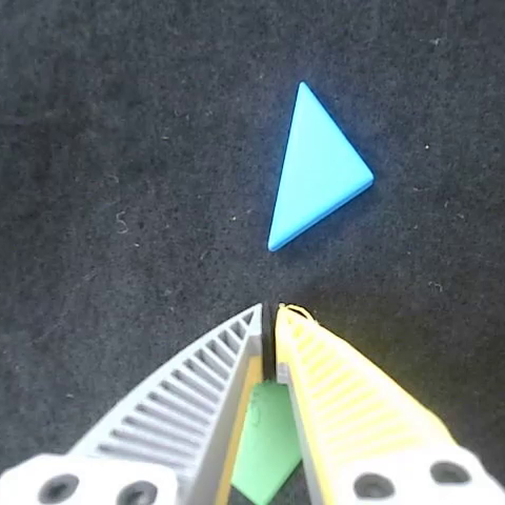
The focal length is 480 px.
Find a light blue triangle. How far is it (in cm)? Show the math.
Location: (319, 167)
Edge pixels: (282, 165), (372, 183)
Size in the image = √((372 - 282)² + (183 - 165)²) = 92 px
True size ≈ 2.4 cm
Distance from the camera = focal length · true size / size in the image = 480 · 2.4 / 92 = 12.5 cm
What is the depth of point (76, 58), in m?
0.144
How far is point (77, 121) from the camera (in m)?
0.142
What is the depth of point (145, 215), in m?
0.138
